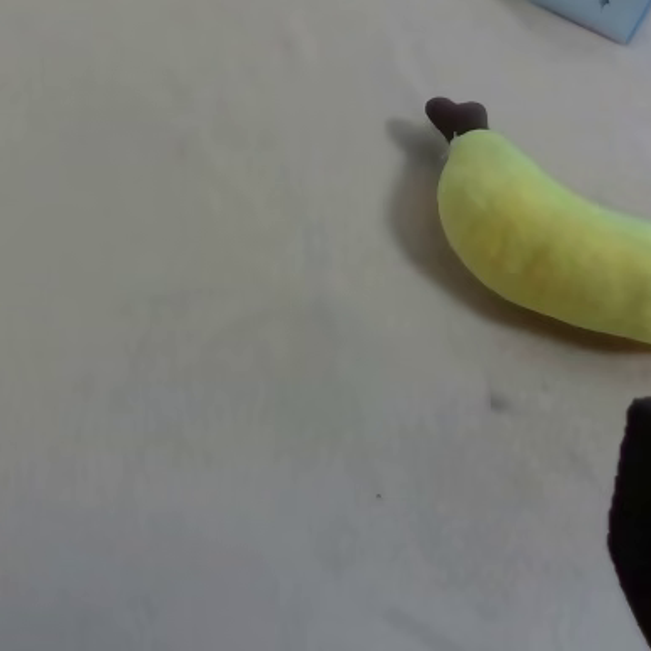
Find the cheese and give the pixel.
Not in view
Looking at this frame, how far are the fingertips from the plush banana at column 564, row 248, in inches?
12.1
